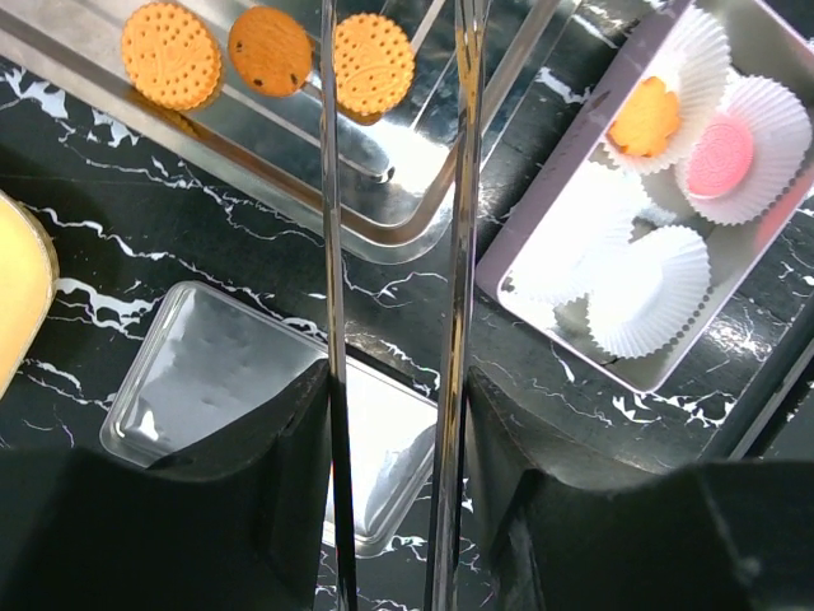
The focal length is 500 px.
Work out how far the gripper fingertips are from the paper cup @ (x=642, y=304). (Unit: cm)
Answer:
I'd put it at 22.0 cm.
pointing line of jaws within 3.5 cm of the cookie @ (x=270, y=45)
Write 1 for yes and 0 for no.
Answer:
0
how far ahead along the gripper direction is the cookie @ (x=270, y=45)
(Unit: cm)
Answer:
18.7 cm along the approach axis.
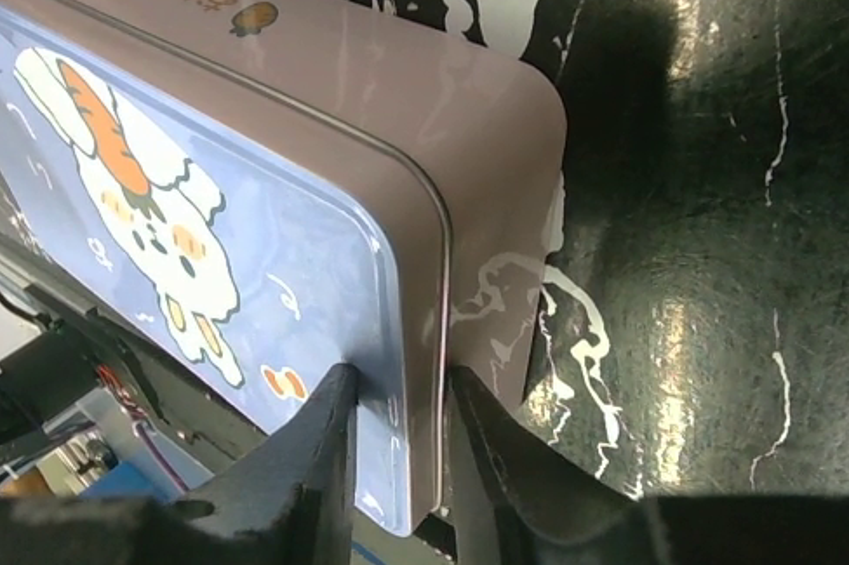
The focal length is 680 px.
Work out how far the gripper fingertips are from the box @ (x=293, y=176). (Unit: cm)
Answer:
I'd put it at 5.5 cm.
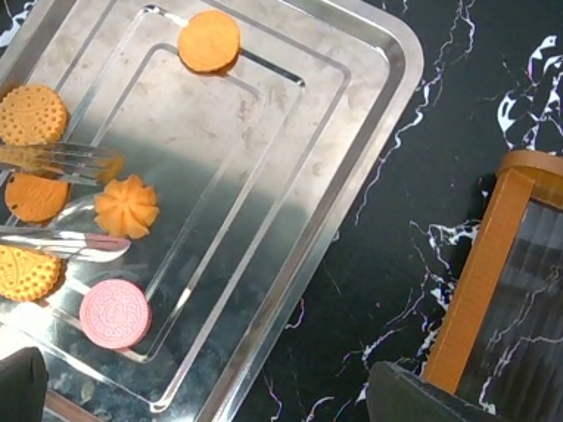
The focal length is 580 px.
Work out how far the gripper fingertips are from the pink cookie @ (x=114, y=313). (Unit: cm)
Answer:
I'd put it at 23.0 cm.
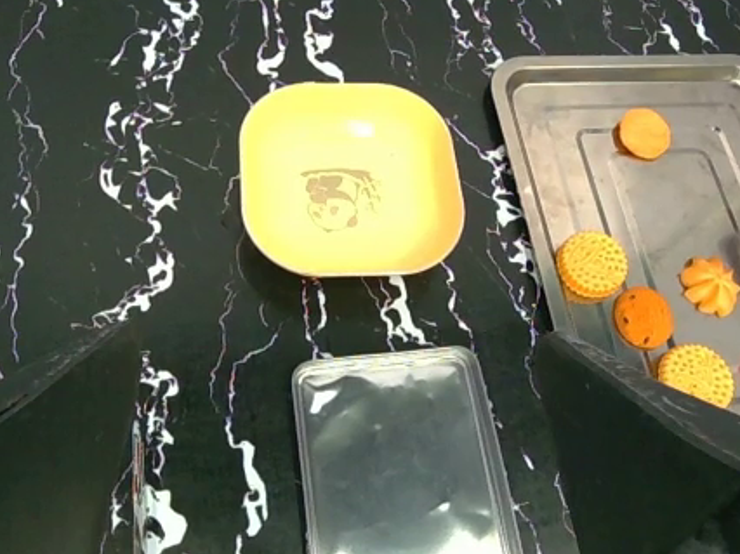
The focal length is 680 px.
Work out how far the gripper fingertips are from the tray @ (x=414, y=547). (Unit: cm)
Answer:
I'd put it at 28.1 cm.
